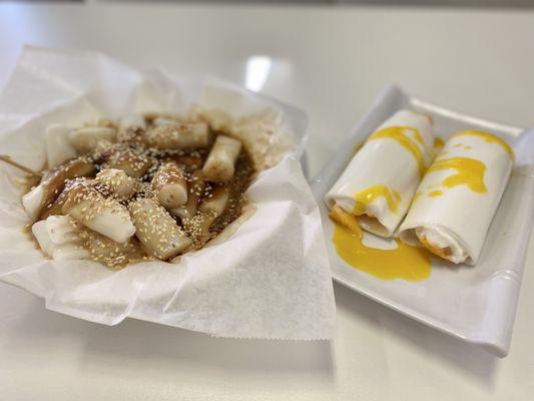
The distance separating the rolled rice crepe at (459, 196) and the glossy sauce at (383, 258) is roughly 6.4cm.
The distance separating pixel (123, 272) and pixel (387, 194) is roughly 17.5cm.
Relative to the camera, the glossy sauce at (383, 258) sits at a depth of 40.7cm.
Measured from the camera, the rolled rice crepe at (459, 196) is 41.4cm away.
